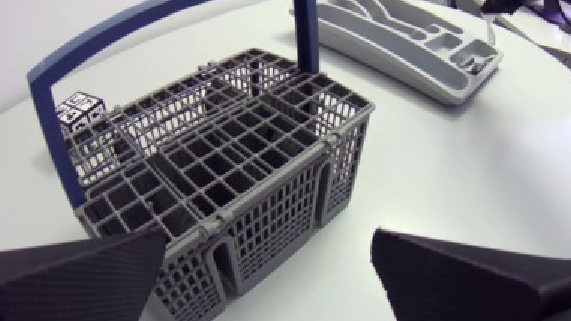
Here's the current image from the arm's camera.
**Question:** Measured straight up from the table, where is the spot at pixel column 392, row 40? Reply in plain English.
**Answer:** Its height is 1.5 inches.

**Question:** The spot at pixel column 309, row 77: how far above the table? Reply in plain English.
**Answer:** It's 4.7 inches up.

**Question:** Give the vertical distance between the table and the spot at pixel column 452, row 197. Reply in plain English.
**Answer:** Its height is 0.0 inches.

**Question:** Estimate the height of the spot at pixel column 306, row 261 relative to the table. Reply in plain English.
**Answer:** Its height is 0.0 inches.

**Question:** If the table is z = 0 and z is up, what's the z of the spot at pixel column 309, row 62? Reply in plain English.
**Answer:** Its height is 5.2 inches.

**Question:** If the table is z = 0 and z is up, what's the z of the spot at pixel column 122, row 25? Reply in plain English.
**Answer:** It's 8.4 inches up.

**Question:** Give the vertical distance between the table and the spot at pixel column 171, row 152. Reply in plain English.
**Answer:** It's 4.8 inches up.

